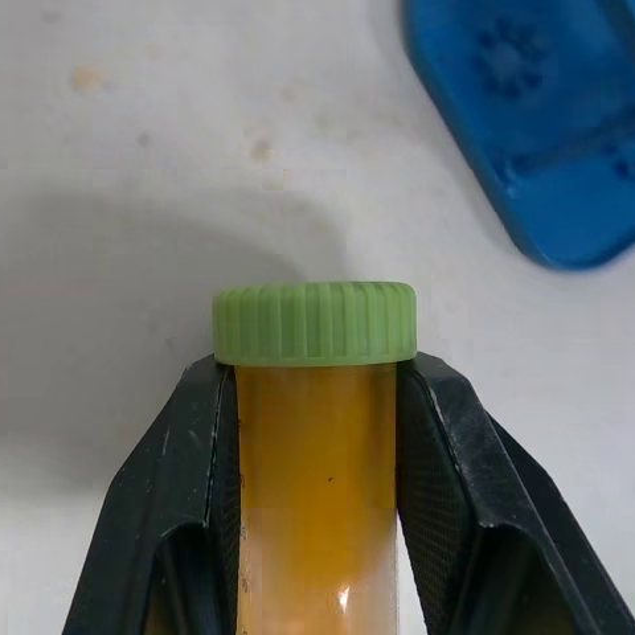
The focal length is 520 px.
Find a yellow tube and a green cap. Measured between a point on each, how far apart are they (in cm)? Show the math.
Yellow tube: pixel (316, 488), depth: about 8.3 cm
Green cap: pixel (316, 322), depth: about 7.9 cm
Difference in the image plane: about 2.7 cm
Depth difference = 8.3 - 7.9 = 0.4 cm
Straight-line distance = sqrt(difference in the image plane^2 + depth difference^2) = sqrt(2.7^2 + 0.4^2) = 2.7 cm
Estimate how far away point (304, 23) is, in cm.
10.9
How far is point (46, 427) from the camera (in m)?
0.100
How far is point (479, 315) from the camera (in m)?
0.116
